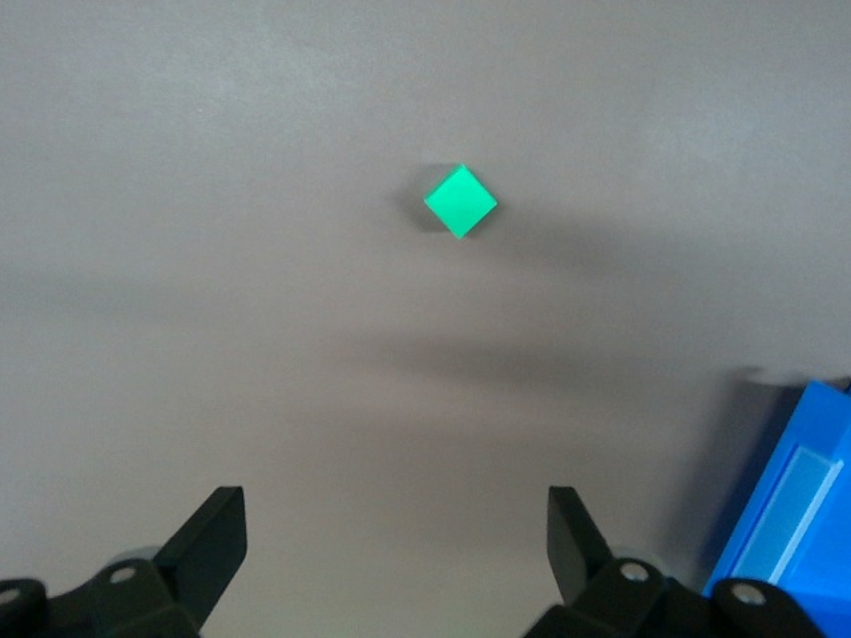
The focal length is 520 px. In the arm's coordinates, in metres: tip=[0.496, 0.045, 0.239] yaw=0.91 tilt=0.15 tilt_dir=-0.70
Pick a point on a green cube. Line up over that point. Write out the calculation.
Green cube: pixel (459, 200)
Spot straight below the gripper: (416, 335)
Gap right in the image ≈ 0.031 m
Gap up in the image ≈ 0.099 m
Image right, in the arm's axes = (cos(yaw), sin(yaw)) = (cos(0.91), sin(0.91)) = (0.614, 0.790)
Image up, in the arm's axes = (-sin(yaw), cos(yaw)) = (-0.790, 0.614)
Move = gap right × image right + gap up × image up = 0.031 × (0.614, 0.790) + 0.099 × (-0.790, 0.614) = (-0.059, 0.085) m
New position = tip + move = (0.496, 0.045) + (-0.059, 0.085) = (0.437, 0.130) m
Length of the move = √((-0.059)² + 0.085²) = 0.103 m
Lined up before moving (within 0.02 m)? 0.103 ≥ 0.02, so no
